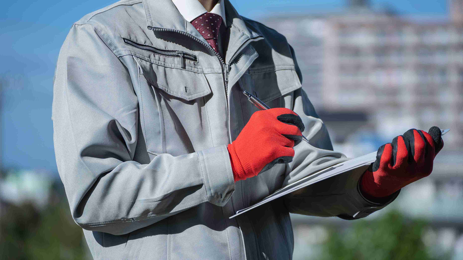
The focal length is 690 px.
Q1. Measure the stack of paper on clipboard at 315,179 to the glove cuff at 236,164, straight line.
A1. ~0.17 m.

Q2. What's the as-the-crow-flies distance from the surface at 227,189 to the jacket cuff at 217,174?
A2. ~0.03 m.

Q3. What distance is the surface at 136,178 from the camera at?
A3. ~1.23 m.

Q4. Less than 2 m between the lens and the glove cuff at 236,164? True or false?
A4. True.

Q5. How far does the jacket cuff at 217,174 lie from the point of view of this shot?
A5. ~1.25 m.

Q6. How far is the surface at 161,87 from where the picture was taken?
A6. ~1.35 m.

